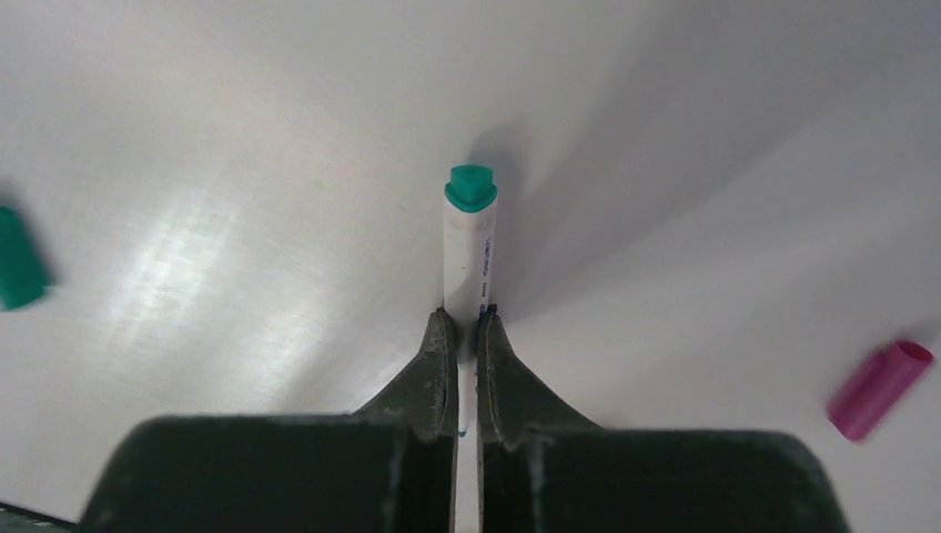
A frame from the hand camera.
To approach the magenta cap at (880, 382) from the side away from the teal cap at (472, 189), do I come in from the left or right, in the camera view?
Options: left | right
right
With zero at the image's left edge, would a horizontal ruler reading at the magenta cap at (880, 382) exceed one at the teal cap at (472, 189)?
Options: no | yes
yes
In a top-to-bottom list of what's in the photo, would the magenta cap at (880, 382) be placed after the teal cap at (472, 189)?
Options: yes | no
yes
Using a camera frame where z increases straight out from the lens, is the z value of the magenta cap at (880, 382) smaller than that of the teal cap at (472, 189)?
Options: no | yes
no
